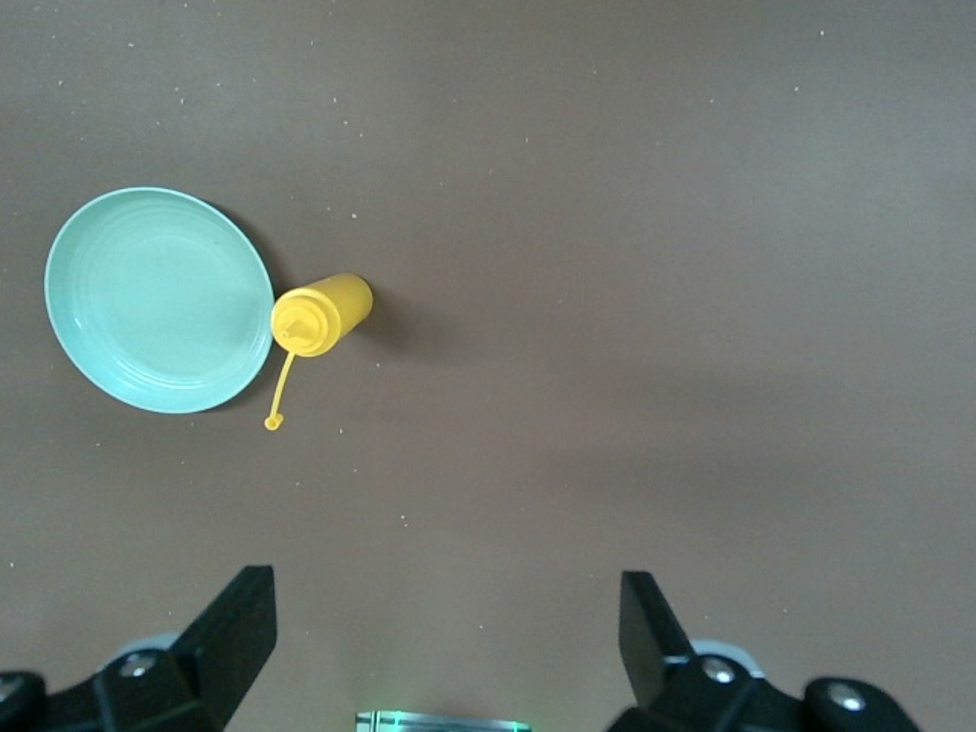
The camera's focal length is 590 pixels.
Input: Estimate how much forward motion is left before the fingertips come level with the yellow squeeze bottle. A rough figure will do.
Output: 23 cm
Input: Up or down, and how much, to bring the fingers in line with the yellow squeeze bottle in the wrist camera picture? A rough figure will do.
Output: Up by 7 cm
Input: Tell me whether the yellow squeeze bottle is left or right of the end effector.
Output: Left
